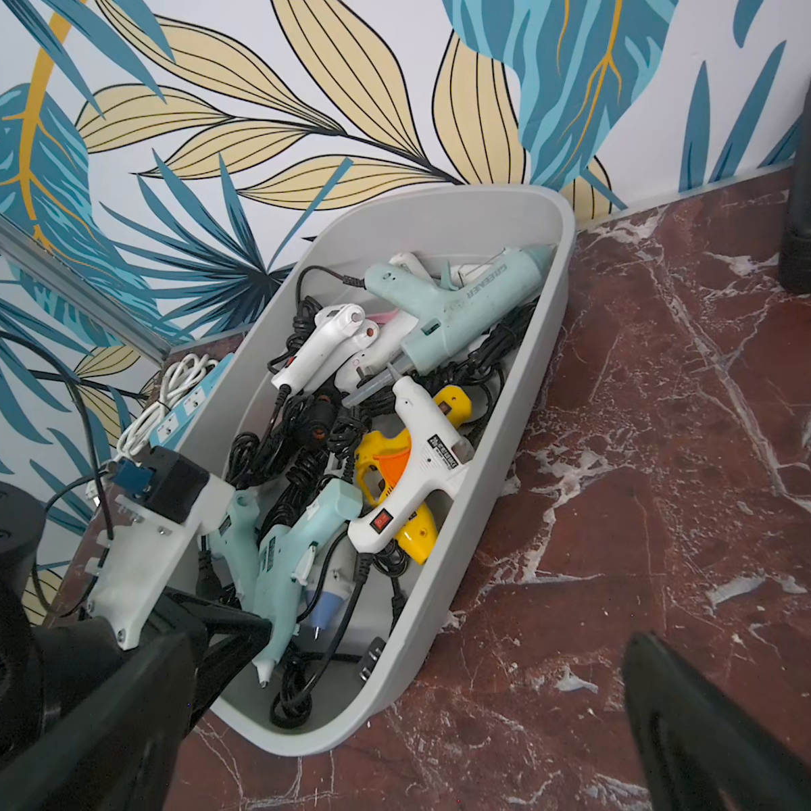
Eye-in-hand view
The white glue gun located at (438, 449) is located twenty-six centimetres from the end effector's fingertips.
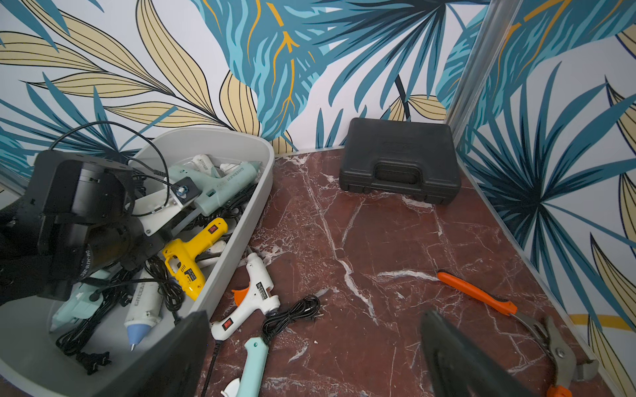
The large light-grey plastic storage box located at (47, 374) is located forty-four centimetres from the end effector's fingertips.
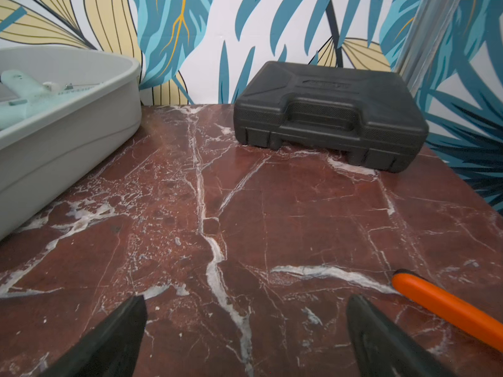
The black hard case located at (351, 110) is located twenty-six centimetres from the end effector's fingertips.
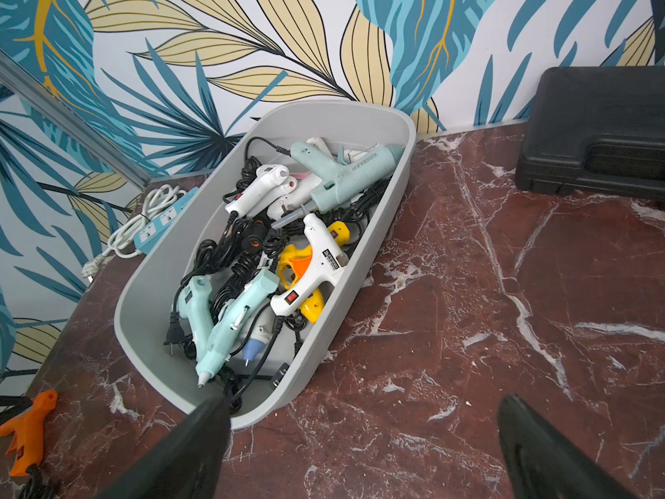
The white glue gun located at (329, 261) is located twenty-eight centimetres from the end effector's fingertips.
